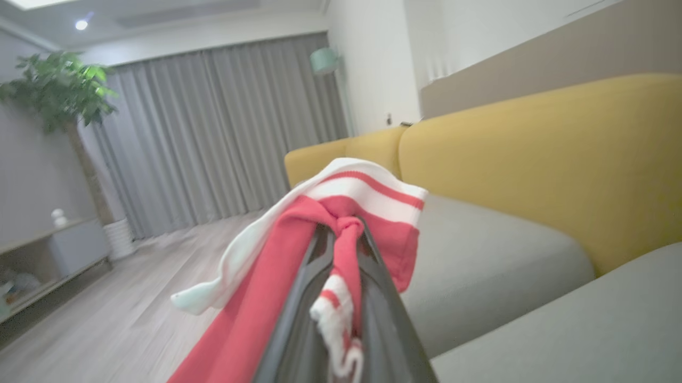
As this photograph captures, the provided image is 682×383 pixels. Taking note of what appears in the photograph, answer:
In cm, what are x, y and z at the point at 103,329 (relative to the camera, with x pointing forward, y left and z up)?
(129.2, 124.0, -65.6)

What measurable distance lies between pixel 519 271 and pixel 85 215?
11.343 feet

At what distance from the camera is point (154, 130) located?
3.03 metres

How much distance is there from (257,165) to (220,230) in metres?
1.00

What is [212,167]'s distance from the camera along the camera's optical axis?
10.651ft

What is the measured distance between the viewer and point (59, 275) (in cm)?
173.2

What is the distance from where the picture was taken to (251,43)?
3.10 metres

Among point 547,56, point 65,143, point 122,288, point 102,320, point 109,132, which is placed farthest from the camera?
point 109,132

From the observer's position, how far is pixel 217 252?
2111mm

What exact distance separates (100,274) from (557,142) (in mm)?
3119

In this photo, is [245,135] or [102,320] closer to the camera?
[102,320]

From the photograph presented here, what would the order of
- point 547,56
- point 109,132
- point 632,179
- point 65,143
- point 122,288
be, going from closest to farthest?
1. point 632,179
2. point 547,56
3. point 122,288
4. point 65,143
5. point 109,132

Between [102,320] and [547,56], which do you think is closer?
[547,56]

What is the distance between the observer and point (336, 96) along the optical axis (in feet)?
11.36

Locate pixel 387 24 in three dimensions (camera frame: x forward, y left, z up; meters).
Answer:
(1.831, -0.328, 1.282)

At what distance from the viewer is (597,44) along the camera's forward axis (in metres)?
0.73

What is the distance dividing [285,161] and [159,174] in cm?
162.6

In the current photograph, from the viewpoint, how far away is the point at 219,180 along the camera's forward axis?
129.54 inches

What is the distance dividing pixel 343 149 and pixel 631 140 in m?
2.30

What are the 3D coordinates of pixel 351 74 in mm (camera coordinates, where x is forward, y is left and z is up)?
(2818, -117, 1411)

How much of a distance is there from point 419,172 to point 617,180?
84.7 centimetres

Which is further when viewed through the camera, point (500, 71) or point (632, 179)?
point (500, 71)

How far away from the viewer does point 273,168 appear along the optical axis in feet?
11.22
